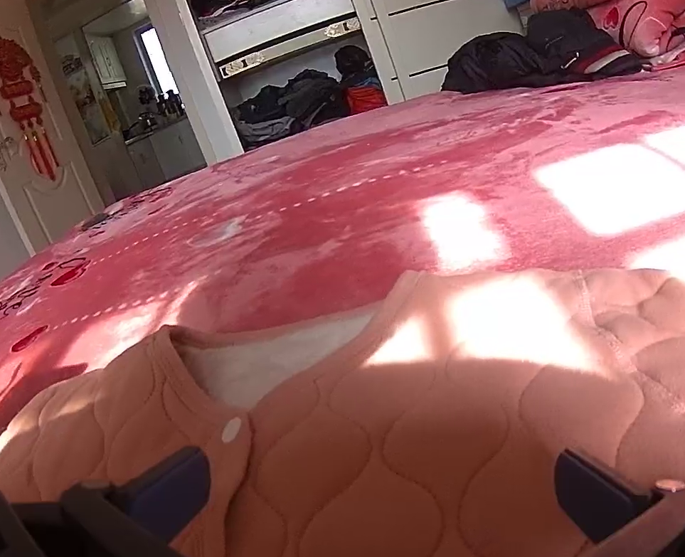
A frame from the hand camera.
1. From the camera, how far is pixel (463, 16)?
2062 mm
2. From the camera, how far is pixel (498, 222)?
365 mm
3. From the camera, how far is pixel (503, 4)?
2025 mm
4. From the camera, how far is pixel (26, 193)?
2274 mm
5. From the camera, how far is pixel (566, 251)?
297 mm
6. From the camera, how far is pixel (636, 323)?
198 mm
